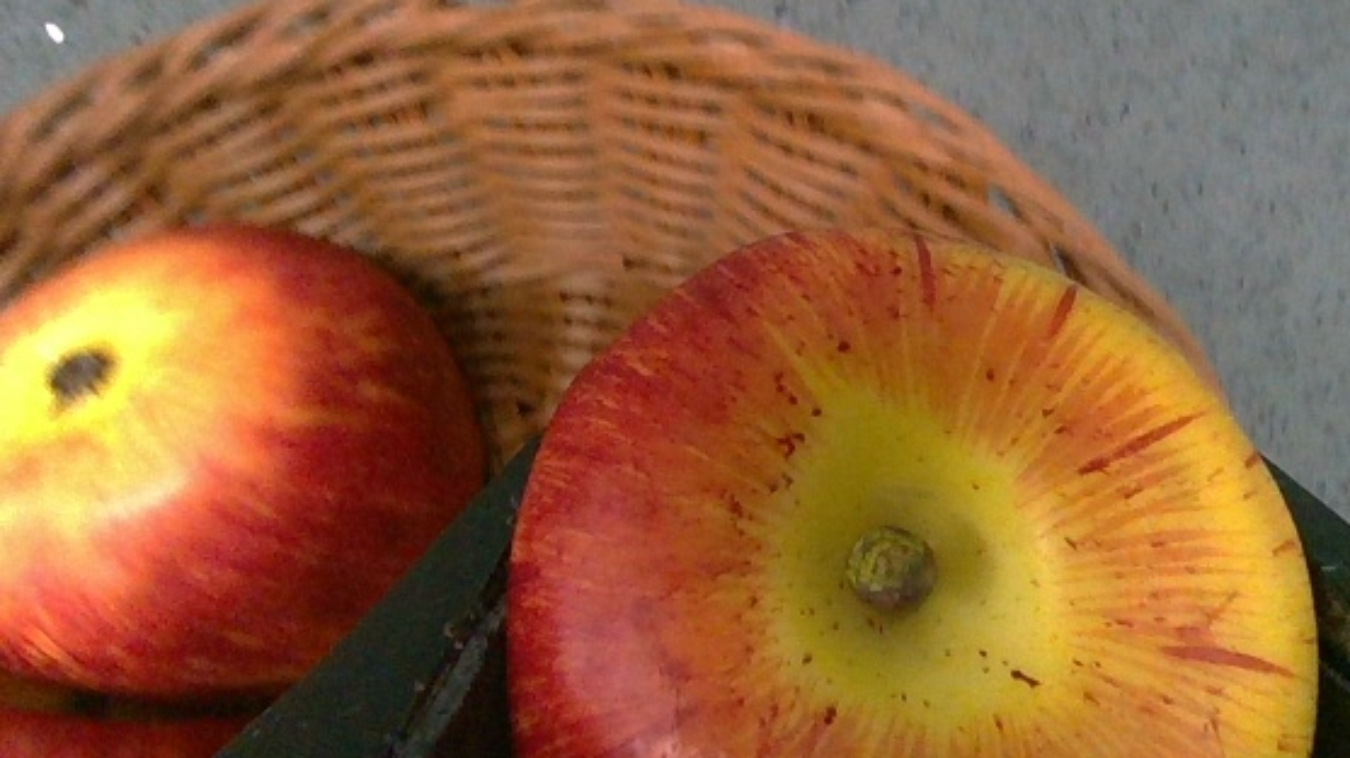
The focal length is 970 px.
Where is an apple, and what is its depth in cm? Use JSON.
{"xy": [238, 434], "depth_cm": 12.0}
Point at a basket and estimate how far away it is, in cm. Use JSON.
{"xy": [541, 144], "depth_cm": 17.8}
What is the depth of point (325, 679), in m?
0.063
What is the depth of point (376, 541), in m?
0.133
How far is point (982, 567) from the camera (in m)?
0.070
